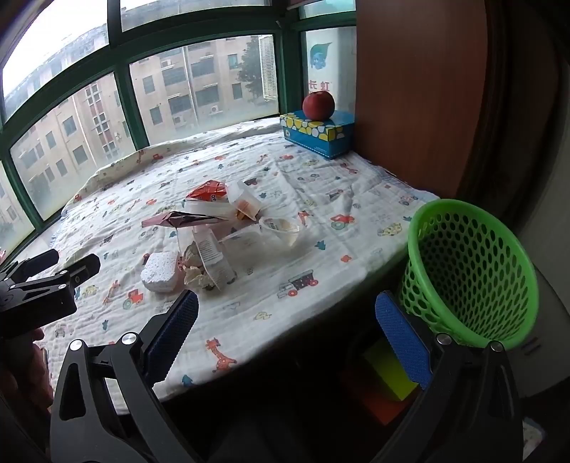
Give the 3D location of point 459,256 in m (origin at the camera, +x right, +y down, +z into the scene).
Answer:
(0.352, 0.054, 0.343)

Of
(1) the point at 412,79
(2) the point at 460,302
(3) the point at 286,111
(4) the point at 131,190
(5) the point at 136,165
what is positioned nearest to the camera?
(1) the point at 412,79

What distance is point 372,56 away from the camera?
33.6 cm

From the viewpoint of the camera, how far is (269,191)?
0.453 metres

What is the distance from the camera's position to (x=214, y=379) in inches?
7.51

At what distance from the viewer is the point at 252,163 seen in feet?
1.844

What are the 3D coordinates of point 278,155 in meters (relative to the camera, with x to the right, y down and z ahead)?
(-0.024, -0.203, 0.580)

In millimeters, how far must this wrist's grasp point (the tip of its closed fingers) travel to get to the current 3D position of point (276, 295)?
151

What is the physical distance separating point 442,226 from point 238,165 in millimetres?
498

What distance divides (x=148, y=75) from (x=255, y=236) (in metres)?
0.717

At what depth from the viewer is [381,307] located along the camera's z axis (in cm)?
10.4

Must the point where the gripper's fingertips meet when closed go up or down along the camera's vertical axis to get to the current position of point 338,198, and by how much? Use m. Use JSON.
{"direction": "up", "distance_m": 0.097}

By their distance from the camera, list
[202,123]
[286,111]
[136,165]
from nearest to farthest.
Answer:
[136,165], [202,123], [286,111]

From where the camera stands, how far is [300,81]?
0.765m

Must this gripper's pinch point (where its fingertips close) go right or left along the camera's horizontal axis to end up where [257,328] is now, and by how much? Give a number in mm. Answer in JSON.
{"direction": "left", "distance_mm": 35}

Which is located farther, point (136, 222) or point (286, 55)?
point (286, 55)

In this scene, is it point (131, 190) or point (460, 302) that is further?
point (131, 190)

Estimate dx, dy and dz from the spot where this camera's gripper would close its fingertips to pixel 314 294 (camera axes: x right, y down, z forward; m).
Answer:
(0.032, 0.043, 0.133)

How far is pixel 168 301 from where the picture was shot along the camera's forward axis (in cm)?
27.4

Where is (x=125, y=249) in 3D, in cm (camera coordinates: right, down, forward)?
(-32.9, 4.0, 36.1)

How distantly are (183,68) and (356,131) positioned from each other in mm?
635

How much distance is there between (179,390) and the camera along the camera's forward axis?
17.7cm

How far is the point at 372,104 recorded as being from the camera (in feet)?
1.358

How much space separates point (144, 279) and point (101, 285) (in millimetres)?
147

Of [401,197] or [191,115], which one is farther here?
[191,115]

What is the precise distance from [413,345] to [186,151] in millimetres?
812

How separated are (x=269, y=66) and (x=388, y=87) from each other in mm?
590
